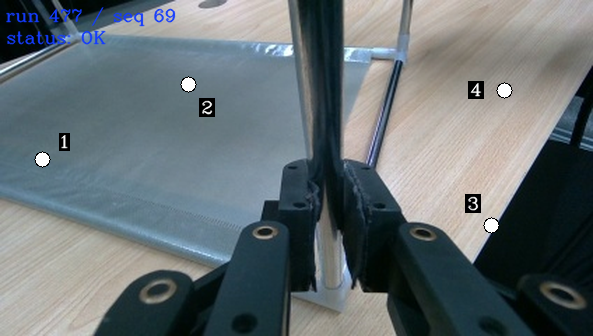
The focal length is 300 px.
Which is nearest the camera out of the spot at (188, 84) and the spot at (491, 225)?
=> spot at (491, 225)
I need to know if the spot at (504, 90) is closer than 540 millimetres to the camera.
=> yes
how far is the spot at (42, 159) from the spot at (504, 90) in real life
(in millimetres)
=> 415
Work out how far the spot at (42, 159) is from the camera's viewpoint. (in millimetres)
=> 269
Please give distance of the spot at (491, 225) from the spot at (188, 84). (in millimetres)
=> 306
